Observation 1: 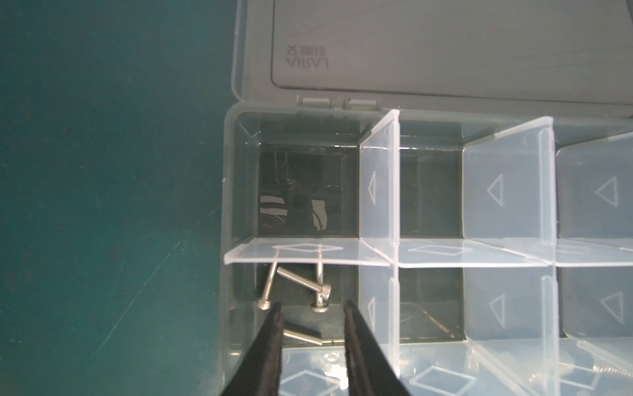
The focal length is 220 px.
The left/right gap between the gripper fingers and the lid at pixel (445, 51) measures 3.6 inches to the right.
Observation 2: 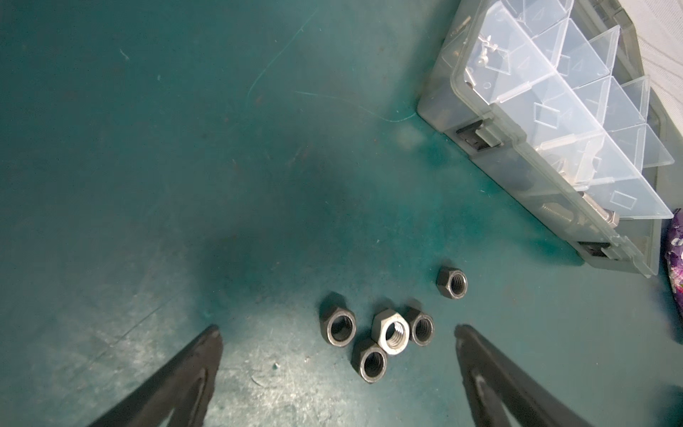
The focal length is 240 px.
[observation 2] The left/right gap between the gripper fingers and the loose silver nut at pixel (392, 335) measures 1.6 inches to the right.
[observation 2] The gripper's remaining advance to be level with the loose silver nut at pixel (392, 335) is 2.1 inches.
